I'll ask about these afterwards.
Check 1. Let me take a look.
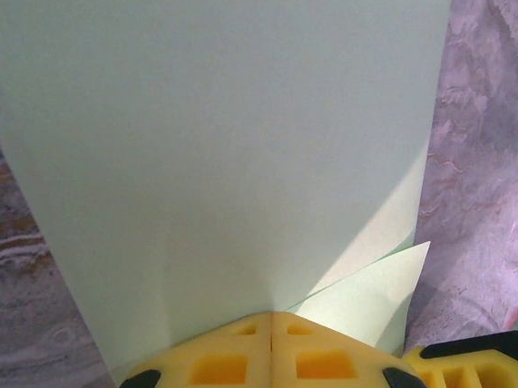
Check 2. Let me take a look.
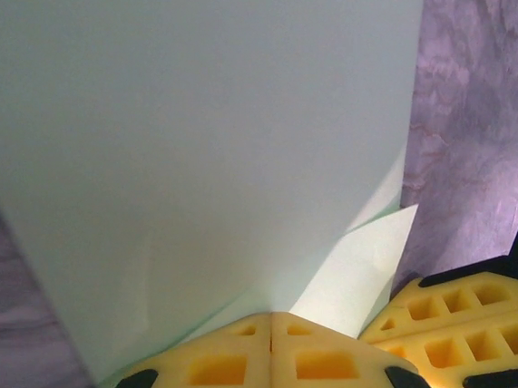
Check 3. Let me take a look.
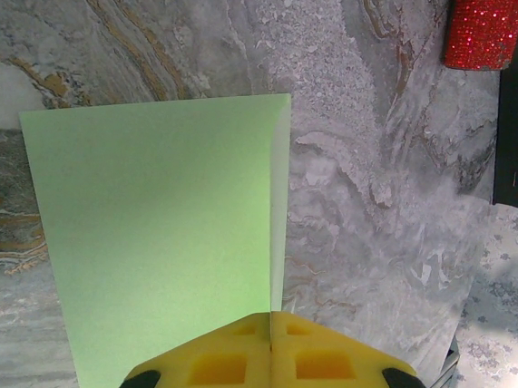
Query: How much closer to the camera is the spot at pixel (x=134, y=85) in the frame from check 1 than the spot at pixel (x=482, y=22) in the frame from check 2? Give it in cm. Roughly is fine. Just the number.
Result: 9
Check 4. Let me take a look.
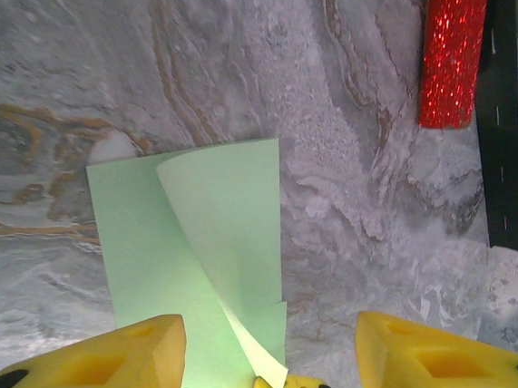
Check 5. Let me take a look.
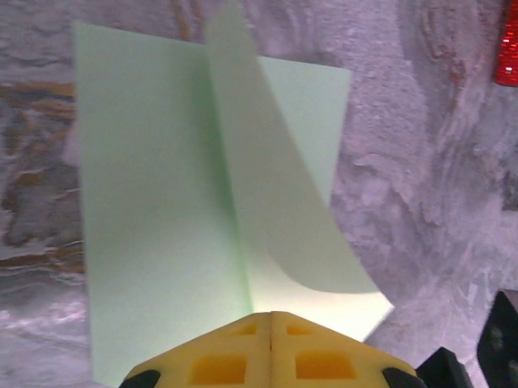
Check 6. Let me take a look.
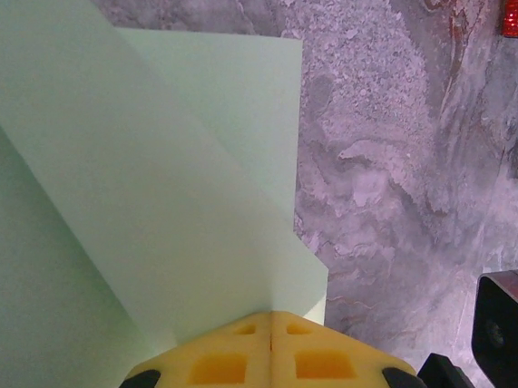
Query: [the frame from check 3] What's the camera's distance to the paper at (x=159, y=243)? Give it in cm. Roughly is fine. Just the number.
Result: 12
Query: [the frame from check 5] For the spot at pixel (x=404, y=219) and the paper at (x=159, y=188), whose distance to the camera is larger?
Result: spot at pixel (x=404, y=219)
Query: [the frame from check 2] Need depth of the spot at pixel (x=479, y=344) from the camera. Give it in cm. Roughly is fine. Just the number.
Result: 12
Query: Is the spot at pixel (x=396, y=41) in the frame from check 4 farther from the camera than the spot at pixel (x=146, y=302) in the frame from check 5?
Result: yes
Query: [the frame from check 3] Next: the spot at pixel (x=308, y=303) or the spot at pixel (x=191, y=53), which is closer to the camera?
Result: spot at pixel (x=191, y=53)
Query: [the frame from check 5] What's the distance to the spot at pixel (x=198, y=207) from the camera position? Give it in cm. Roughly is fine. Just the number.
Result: 12
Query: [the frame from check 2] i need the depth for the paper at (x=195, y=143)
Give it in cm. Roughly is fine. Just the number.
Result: 7
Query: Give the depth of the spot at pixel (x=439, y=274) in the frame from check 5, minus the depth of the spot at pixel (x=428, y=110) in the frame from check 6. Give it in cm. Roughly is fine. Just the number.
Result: 11
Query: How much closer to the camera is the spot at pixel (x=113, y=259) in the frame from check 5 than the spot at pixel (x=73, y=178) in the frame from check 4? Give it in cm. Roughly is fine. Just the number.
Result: 3
